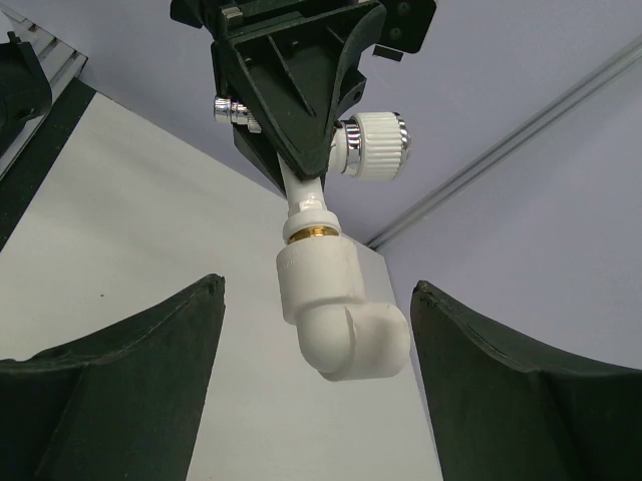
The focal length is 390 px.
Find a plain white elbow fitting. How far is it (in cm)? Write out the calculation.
Pixel: (353, 338)
Edge pixels: (304, 239), (374, 376)
Apparent span = √((374 − 304)² + (376 − 239)²) = 154 px
True span ≈ 6.3 cm
Depth = focal length × true span ÷ apparent span = 390 × 6.3 ÷ 154 = 16.0 cm
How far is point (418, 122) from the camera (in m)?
0.781
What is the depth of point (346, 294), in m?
0.156
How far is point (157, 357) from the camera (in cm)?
9.1
